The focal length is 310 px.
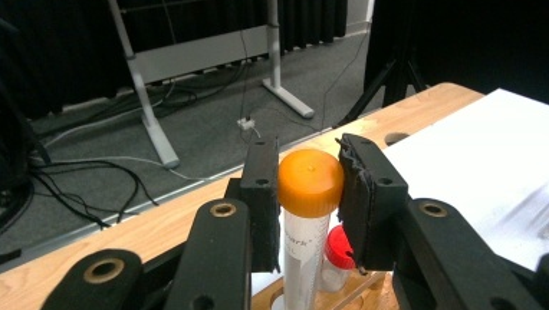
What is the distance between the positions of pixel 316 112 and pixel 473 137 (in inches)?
49.28

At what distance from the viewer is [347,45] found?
2.466 metres

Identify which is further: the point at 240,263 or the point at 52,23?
the point at 52,23

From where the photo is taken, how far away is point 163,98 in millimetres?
1793

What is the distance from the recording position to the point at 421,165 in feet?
1.308

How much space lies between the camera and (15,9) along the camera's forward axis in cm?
143.5

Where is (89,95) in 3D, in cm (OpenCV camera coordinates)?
(-106.8, -34.6, 180.2)

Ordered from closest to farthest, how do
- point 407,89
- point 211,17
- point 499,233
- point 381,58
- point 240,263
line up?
point 240,263
point 499,233
point 381,58
point 407,89
point 211,17

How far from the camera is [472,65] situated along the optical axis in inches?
44.36

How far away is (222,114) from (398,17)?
0.977 meters

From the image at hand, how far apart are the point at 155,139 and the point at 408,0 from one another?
1.248 metres

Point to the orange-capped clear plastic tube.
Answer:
(308, 221)

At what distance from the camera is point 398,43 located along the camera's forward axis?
1.384 metres

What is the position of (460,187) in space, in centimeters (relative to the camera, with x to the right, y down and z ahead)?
(22.1, 3.8, 36.6)

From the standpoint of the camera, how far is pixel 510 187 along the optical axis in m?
0.363

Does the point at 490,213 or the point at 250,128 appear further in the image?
the point at 250,128

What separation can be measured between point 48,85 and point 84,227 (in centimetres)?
96.5

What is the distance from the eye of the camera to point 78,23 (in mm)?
1604
